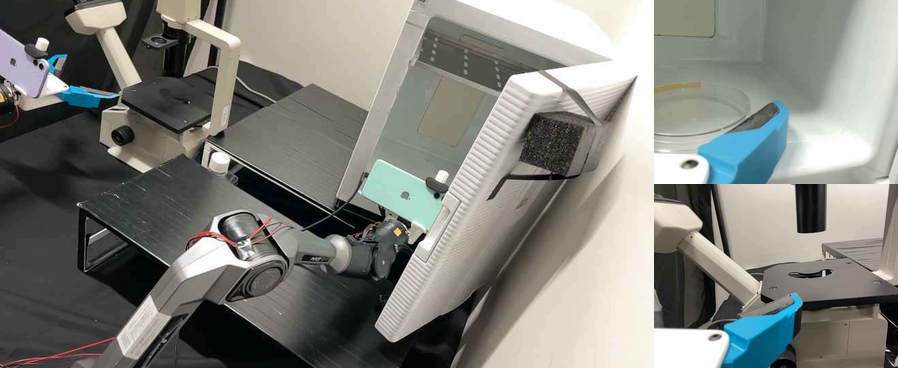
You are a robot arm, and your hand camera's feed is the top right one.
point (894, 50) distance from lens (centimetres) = 15
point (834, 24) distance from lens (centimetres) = 21
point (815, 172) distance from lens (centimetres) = 15
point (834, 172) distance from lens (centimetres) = 16
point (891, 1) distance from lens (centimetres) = 15
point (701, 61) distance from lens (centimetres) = 36
